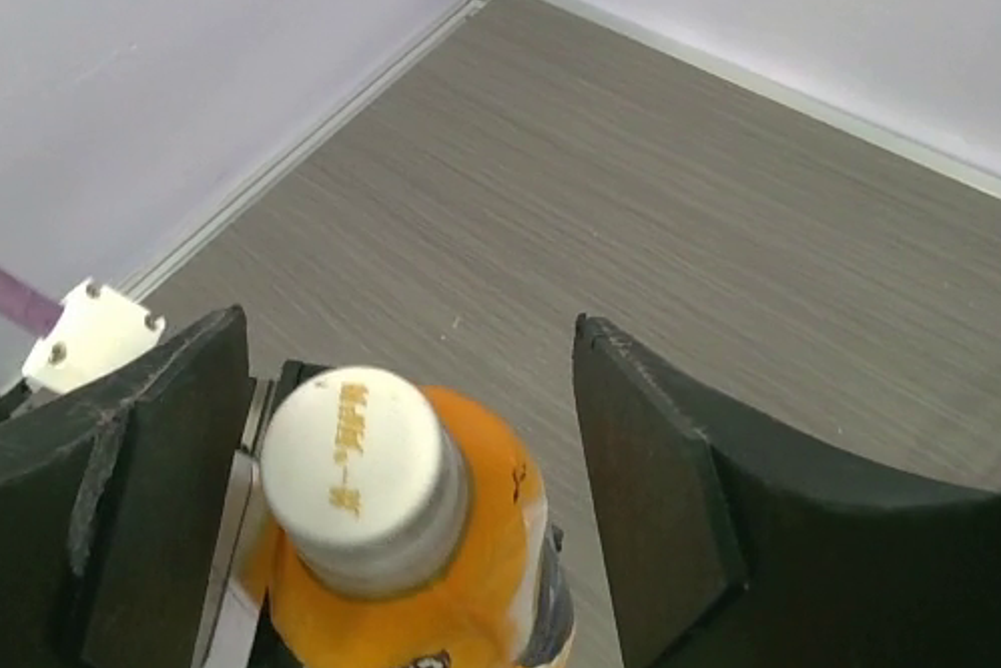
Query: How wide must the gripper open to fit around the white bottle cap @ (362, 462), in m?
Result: 0.025
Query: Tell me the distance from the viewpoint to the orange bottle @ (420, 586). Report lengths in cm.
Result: 12.4
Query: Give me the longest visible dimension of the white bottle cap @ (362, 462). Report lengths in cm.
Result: 3.6
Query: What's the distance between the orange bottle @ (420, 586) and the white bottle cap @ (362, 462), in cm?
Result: 3.0
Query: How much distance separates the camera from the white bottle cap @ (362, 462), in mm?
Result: 108
